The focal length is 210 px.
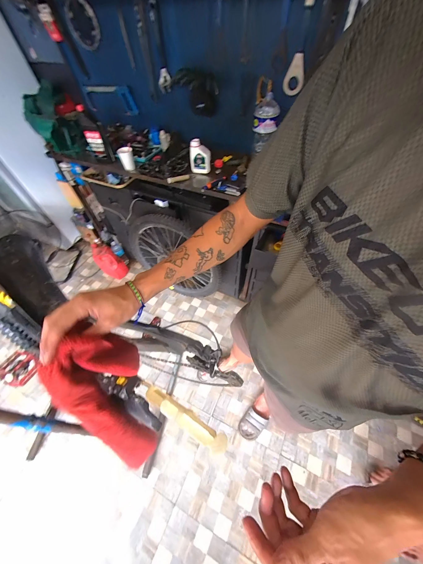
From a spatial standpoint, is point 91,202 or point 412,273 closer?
point 412,273

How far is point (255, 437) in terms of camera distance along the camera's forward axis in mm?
1163

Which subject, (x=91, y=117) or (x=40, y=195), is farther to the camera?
(x=40, y=195)

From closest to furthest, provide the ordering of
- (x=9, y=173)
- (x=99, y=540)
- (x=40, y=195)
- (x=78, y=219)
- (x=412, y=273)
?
(x=412, y=273)
(x=99, y=540)
(x=9, y=173)
(x=40, y=195)
(x=78, y=219)

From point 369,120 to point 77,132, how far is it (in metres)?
1.57

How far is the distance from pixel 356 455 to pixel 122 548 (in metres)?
1.22

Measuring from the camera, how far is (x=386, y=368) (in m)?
0.23

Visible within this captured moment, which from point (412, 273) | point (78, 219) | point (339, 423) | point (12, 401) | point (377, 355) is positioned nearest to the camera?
point (412, 273)

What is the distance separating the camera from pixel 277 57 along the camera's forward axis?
2.711 ft

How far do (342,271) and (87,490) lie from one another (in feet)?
5.15

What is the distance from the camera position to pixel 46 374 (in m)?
0.29

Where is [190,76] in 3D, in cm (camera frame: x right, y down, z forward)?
(-9.9, -96.0, 98.5)

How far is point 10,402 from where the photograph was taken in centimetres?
129.9

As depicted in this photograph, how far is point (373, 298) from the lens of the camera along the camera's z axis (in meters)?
0.22

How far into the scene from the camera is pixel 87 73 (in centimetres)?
112.7

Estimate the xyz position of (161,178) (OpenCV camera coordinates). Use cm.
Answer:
(-25.3, -52.8, 107.4)

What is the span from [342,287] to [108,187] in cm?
143.4

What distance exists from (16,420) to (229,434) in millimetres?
988

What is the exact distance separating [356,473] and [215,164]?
1773mm

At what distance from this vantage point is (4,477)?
1094 mm

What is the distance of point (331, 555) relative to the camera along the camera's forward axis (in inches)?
7.80

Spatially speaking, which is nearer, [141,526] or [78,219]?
[141,526]

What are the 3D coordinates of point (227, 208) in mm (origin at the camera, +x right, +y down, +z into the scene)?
(31, -141, 405)
